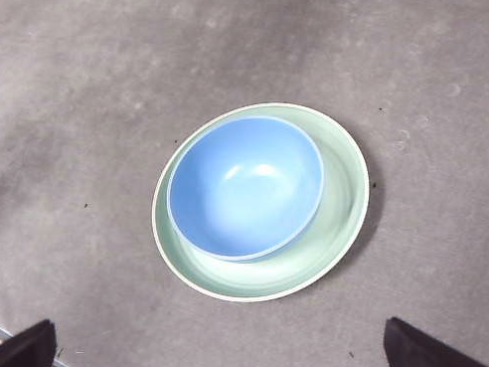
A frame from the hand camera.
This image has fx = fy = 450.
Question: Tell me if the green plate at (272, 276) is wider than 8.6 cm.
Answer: yes

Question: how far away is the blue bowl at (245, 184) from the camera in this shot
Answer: 44.4 cm

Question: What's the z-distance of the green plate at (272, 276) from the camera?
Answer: 39.7 cm

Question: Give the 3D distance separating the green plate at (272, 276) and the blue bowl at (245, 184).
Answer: 10.1 cm

